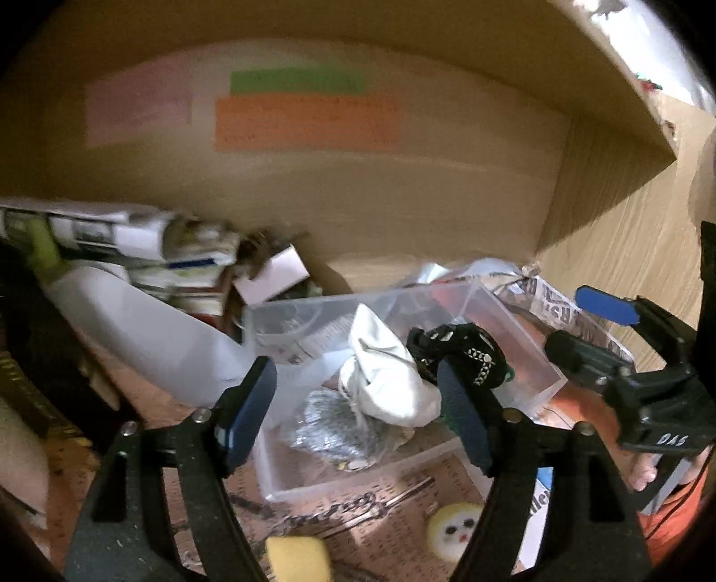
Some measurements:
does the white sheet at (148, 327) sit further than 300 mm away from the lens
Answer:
No
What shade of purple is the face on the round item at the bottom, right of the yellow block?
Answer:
It isn't purple; it's pale yellow or cream.
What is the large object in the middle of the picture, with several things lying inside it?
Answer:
It is a clear plastic container.
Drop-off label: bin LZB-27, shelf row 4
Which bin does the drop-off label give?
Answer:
Bin LZB-27
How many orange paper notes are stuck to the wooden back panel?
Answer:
There is one orange note on the back panel.
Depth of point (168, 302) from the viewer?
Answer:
190 mm
